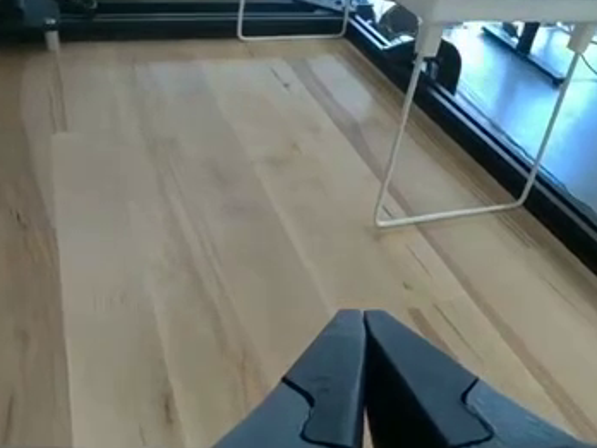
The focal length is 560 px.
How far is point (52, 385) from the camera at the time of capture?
9.94 inches

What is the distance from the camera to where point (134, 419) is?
0.24 metres

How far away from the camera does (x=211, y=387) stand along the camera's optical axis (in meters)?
0.26

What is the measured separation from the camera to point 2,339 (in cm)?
26.9

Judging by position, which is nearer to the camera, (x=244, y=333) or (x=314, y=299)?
(x=244, y=333)

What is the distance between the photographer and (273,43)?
0.60m

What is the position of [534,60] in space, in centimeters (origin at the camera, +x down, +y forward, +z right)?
(-93.1, 314.9, 135.0)

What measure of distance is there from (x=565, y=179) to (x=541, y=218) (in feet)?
6.53

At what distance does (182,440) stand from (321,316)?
0.328 feet

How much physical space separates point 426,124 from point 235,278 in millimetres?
264

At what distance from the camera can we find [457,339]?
0.990 feet

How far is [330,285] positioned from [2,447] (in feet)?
0.59

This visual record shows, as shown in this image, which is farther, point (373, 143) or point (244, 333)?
point (373, 143)

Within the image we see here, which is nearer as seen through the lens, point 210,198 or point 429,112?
point 210,198

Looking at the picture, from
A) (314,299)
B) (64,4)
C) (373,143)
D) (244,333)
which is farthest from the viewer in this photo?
(64,4)

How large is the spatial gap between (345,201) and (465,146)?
0.14 metres

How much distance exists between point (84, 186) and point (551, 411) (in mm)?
309

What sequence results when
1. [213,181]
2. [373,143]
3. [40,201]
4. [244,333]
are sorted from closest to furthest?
[244,333] → [40,201] → [213,181] → [373,143]

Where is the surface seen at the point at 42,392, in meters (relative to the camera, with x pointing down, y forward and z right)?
(0.075, 0.250, -0.115)

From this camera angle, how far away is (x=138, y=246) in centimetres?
33.2

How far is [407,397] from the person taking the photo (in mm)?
73

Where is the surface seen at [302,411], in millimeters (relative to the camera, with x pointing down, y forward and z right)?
(22, 66, 1)

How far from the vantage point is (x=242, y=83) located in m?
0.52
